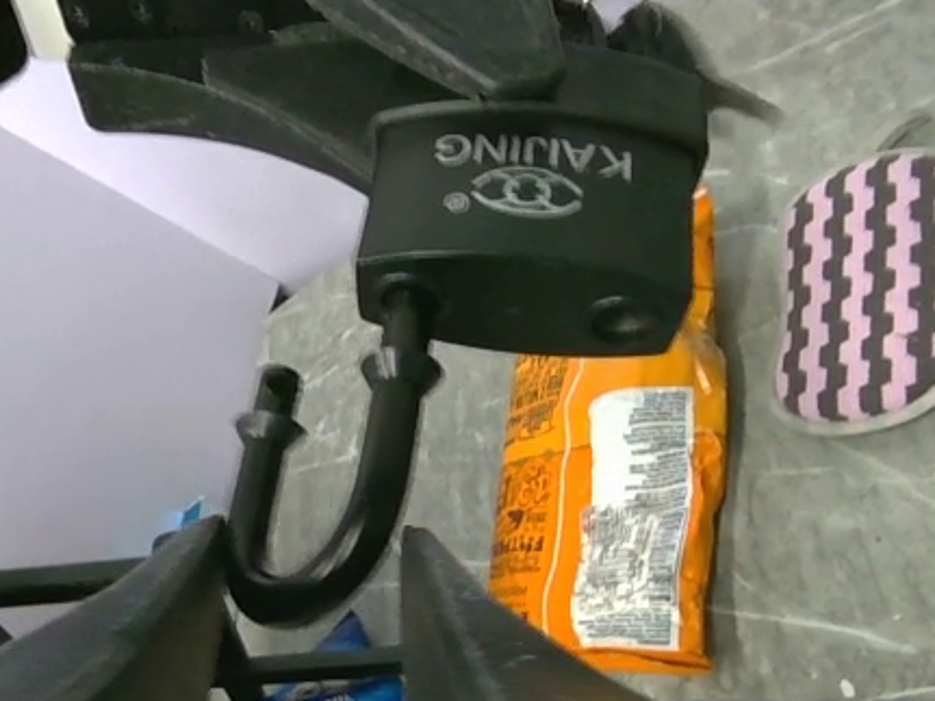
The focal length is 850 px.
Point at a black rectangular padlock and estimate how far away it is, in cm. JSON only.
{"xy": [539, 215], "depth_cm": 13.0}
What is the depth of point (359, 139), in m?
0.178
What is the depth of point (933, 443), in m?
0.382
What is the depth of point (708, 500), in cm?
43.6
